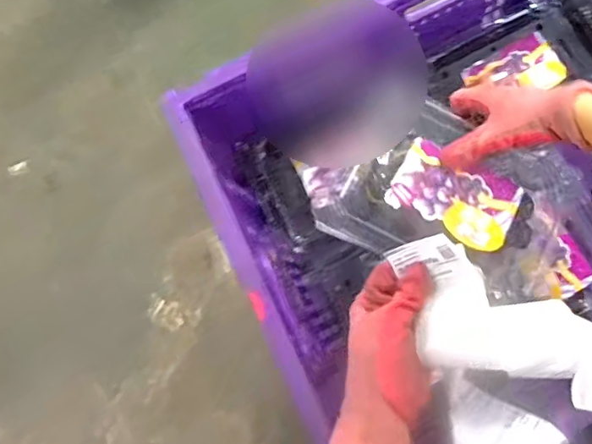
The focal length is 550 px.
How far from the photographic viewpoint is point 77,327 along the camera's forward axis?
1979 mm

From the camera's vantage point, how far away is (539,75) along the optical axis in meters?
0.542

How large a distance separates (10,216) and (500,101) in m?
1.745

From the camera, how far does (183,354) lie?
1.544 meters

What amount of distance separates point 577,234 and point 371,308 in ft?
0.930

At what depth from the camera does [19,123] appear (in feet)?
5.950

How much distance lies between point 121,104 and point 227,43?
1.237 ft

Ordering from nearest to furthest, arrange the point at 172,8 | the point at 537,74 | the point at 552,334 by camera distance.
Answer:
the point at 552,334 < the point at 537,74 < the point at 172,8

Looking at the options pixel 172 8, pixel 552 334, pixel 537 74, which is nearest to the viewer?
pixel 552 334

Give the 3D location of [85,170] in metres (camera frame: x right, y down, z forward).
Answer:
(-0.634, -0.185, 1.932)

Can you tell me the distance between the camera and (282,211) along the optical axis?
0.606 m

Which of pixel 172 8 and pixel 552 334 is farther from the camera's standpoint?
pixel 172 8

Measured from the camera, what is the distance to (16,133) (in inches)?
71.60

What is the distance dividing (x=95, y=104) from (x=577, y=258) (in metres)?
1.657

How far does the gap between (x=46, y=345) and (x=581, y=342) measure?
5.994ft

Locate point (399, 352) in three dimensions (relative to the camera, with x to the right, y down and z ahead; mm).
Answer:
(77, 90, 400)

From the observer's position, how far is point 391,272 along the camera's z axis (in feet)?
1.433

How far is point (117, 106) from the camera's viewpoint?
1866mm

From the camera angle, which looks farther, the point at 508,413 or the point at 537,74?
the point at 537,74

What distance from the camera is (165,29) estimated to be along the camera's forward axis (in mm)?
1748

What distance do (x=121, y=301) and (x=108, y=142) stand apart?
516 millimetres

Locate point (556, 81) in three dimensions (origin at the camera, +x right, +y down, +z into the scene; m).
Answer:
(0.282, -0.151, 0.533)
